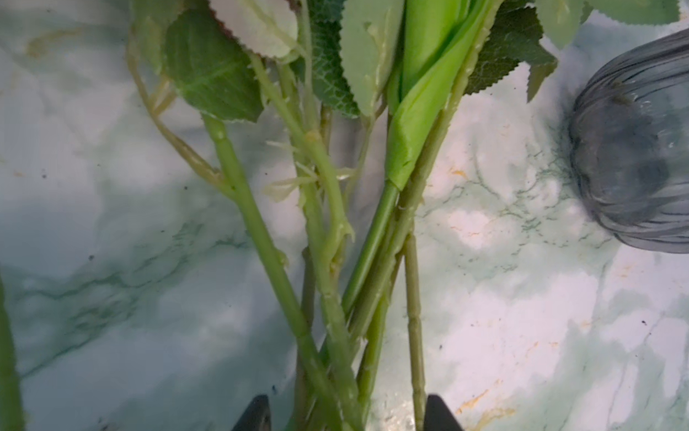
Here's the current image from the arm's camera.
Report the depth difference of the surface at (588, 345) with respect to the surface at (230, 409). Report lengths in metres. No need to be exact. Leave out the unit. 0.07
Report the depth difference of the surface at (556, 238) with respect to the surface at (306, 56). Report lengths in metres. No need to be exact. Leave out the unit. 0.10
Give me the depth of the surface at (305, 256). Report lengths in metres. No need to be exact. Leave out the unit. 0.14
How far does the surface at (197, 192) lie from the point of view of this shot? Report lengths in metres. No need to be exact. Leave out the unit. 0.13
